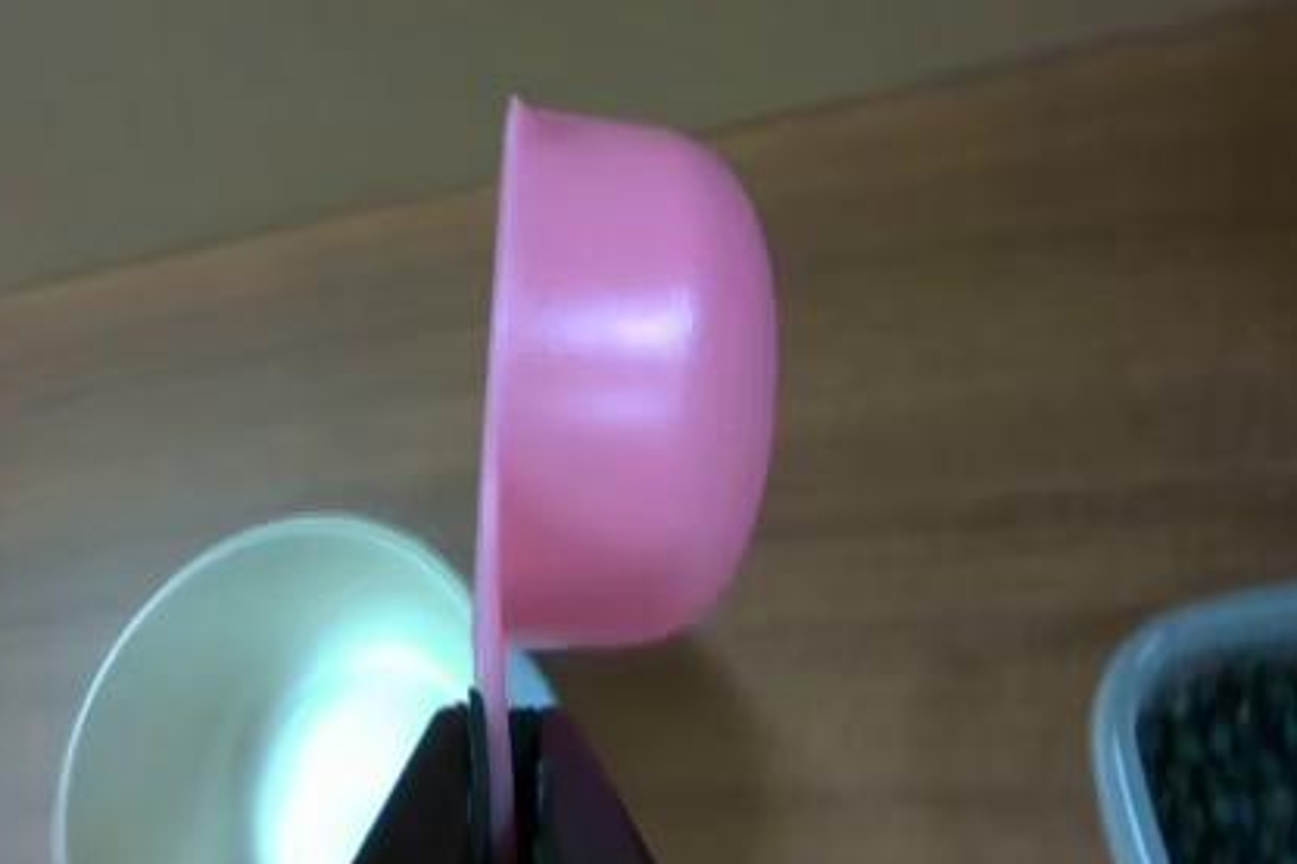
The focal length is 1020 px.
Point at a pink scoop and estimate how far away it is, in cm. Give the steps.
Pixel: (631, 319)
Edges: (488, 415), (771, 434)
Size in pixels = √((771 − 488)² + (434 − 415)²) = 284 px
Physical size ≈ 2.9 cm
Distance from the camera = focal length × physical size ÷ size in pixels = 1020 × 2.9 ÷ 284 = 10.4 cm
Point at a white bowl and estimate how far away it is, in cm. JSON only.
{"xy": [285, 665], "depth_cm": 40.6}
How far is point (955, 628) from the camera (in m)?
0.38
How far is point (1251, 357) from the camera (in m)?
0.39
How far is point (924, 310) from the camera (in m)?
0.44
